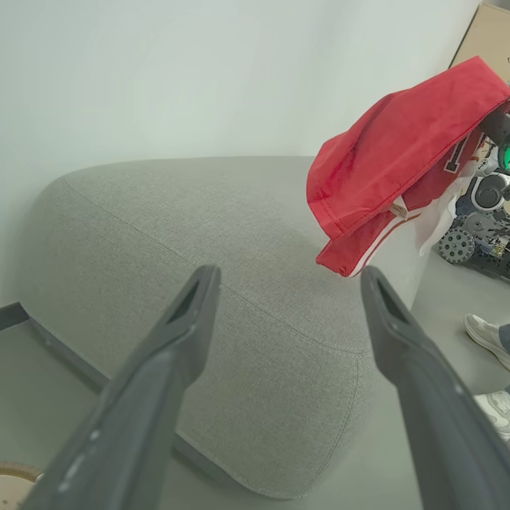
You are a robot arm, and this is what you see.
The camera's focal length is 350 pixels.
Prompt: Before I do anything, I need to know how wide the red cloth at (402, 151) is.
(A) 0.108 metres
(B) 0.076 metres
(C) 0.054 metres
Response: (A) 0.108 metres

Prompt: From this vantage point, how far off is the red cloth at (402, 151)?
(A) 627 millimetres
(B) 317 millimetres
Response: (B) 317 millimetres

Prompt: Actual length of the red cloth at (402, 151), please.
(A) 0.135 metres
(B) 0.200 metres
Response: (B) 0.200 metres

